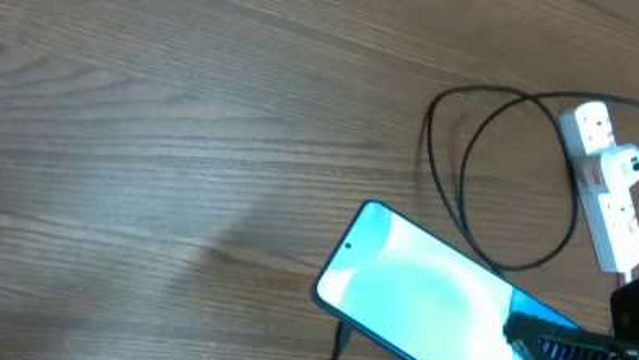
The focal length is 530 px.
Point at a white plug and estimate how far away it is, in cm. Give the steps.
Position in the image: (602, 160)
Edges: (592, 101), (635, 265)
Span in the image = √((635 - 592)² + (265 - 101)²) = 170 px
Real span ≈ 20.6 cm
Depth = focal length · real span / span in the image = 530 · 20.6 / 170 = 64.2 cm
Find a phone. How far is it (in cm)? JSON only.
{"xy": [399, 284], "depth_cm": 29.5}
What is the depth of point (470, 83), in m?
0.579
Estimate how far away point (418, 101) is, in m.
0.547
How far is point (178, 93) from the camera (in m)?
0.442
